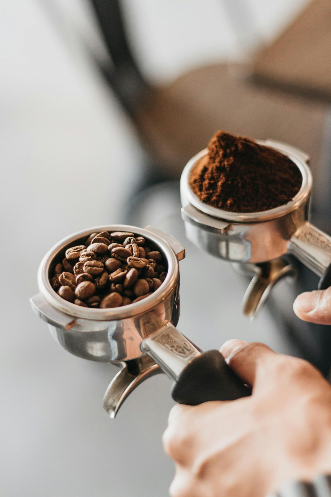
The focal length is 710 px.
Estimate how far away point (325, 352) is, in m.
0.504
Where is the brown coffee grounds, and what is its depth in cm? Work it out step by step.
Pixel: (243, 176)
Edges: (193, 170), (301, 183)
Size in pixels = sqrt((301 - 193)^2 + (183 - 170)^2) = 109 px
True size: about 5.8 cm
Depth = focal length * true size / size in pixels = 710 * 5.8 / 109 = 37.8 cm
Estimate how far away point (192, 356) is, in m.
0.321
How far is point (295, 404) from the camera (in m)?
0.308
